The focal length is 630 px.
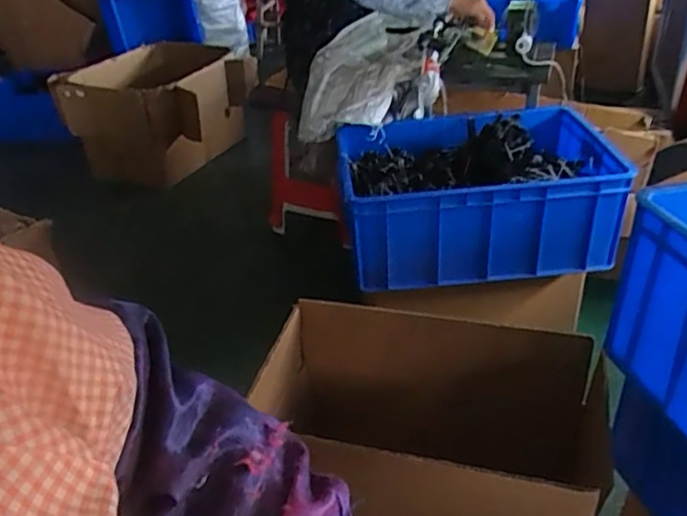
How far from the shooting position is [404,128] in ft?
5.402

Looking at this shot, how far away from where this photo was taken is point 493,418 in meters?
1.217

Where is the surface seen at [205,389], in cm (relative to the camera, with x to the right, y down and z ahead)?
(-8.9, 8.5, 40.3)

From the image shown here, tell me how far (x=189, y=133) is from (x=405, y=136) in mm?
1326

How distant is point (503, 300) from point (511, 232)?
33.1cm

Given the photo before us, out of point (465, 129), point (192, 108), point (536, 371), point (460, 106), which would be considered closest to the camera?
point (536, 371)

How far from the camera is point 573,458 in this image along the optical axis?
3.865 feet

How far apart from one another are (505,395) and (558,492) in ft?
1.263

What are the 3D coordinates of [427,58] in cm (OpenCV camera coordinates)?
(22.1, -52.1, 163.6)

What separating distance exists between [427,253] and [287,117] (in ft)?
2.988

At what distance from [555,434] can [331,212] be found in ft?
4.078

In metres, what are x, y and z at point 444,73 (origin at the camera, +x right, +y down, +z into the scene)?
(0.294, -0.536, 1.821)

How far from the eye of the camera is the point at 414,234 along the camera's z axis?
1381 mm

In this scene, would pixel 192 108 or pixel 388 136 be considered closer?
pixel 388 136

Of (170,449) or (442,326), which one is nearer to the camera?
(170,449)

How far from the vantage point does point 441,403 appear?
4.079ft

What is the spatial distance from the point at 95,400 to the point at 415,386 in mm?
1016

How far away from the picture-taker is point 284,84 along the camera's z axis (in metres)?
2.035

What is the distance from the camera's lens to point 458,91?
1.847 m

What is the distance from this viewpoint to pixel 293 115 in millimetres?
2042

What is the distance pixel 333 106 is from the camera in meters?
1.755

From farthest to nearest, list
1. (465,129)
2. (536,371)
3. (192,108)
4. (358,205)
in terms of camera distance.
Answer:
(192,108)
(465,129)
(358,205)
(536,371)

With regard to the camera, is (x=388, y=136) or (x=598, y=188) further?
(x=388, y=136)
